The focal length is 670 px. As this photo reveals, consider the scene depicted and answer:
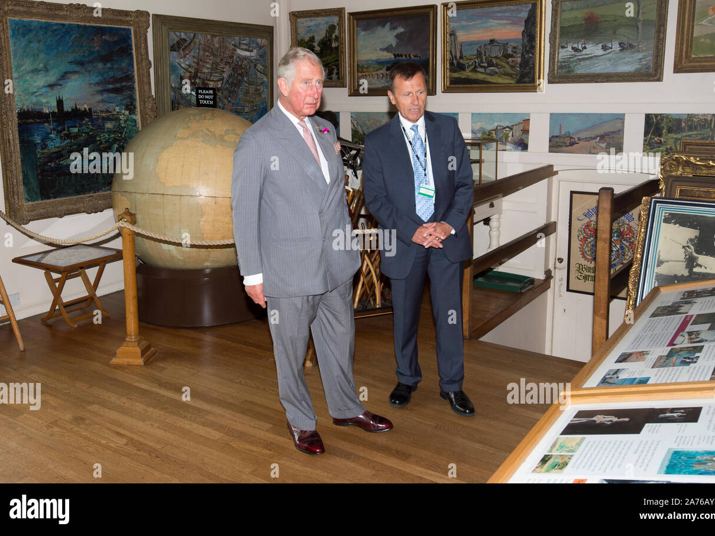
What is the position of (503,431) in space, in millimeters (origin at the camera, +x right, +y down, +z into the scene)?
(880, 983, 4042)

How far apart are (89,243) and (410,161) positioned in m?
4.42

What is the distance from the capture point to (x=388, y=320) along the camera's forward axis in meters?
6.22

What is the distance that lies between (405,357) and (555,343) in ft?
14.3

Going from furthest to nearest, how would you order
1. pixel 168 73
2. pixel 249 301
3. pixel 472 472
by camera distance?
pixel 168 73
pixel 249 301
pixel 472 472

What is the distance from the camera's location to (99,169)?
6988mm

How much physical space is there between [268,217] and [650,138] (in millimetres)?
4819

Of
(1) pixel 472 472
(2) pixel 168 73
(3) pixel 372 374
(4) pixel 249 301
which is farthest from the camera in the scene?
(2) pixel 168 73

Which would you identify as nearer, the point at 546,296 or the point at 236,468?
the point at 236,468

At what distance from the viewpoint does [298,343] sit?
11.9 feet

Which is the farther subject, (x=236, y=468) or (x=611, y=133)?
(x=611, y=133)

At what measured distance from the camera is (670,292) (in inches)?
130

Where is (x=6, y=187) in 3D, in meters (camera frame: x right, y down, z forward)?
(-3.22, -0.74, 6.20)

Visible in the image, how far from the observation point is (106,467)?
370cm

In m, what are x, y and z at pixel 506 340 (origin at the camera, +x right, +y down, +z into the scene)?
(1.66, 0.80, 7.46)

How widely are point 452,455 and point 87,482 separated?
1970 millimetres

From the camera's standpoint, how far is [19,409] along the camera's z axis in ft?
14.6

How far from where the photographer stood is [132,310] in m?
5.31

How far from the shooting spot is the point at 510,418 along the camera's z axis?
422 cm

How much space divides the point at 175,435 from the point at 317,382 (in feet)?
3.80

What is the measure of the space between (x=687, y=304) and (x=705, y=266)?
0.64m

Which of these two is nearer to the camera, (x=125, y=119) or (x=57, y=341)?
(x=57, y=341)

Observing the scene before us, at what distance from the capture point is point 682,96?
6.45m
